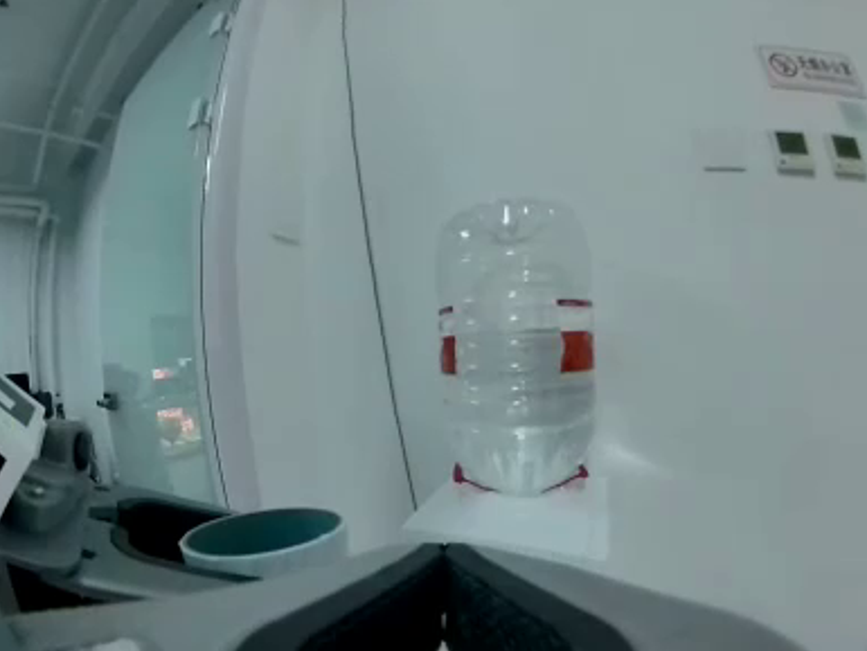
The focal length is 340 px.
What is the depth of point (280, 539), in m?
0.177
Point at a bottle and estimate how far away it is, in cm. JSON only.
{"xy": [516, 309], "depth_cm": 44.9}
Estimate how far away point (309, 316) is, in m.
0.887
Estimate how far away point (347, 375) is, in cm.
84.9
